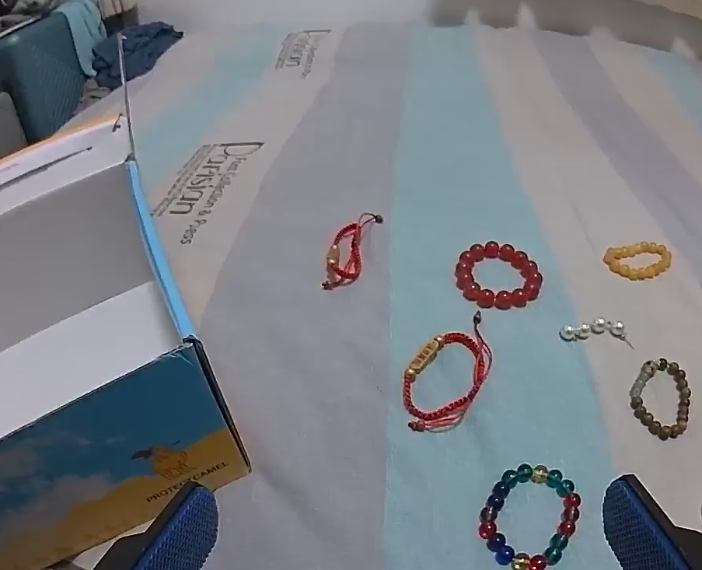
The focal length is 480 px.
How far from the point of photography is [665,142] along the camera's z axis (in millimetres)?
641

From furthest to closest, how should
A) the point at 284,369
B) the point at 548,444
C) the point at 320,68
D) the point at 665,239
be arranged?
the point at 320,68 → the point at 665,239 → the point at 284,369 → the point at 548,444

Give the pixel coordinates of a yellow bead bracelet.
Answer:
(637, 260)

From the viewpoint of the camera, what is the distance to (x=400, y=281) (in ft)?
1.270

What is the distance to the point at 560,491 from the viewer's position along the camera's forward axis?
0.791 feet

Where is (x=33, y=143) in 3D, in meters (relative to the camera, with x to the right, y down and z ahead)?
(-0.733, -0.349, 0.886)

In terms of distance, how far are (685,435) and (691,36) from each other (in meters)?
1.347

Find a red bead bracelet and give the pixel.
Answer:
(500, 275)

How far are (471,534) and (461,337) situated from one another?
143 mm

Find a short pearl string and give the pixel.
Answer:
[597, 330]

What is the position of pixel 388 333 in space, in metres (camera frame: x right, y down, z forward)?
(0.027, 0.035, 0.343)

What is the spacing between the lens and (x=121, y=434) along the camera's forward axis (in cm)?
19.7

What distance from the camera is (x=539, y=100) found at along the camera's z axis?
29.25 inches

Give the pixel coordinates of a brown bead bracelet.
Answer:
(663, 398)

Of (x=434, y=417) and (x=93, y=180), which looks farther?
(x=93, y=180)

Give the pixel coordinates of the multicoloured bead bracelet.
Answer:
(531,519)

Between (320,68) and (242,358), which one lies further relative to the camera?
(320,68)

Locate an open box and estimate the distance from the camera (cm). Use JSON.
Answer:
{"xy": [26, 468], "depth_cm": 17.3}

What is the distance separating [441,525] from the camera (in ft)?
0.771

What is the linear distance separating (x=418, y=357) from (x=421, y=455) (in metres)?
0.072

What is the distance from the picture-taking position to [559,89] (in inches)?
31.17

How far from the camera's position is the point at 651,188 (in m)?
0.517

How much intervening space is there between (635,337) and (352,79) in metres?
0.707
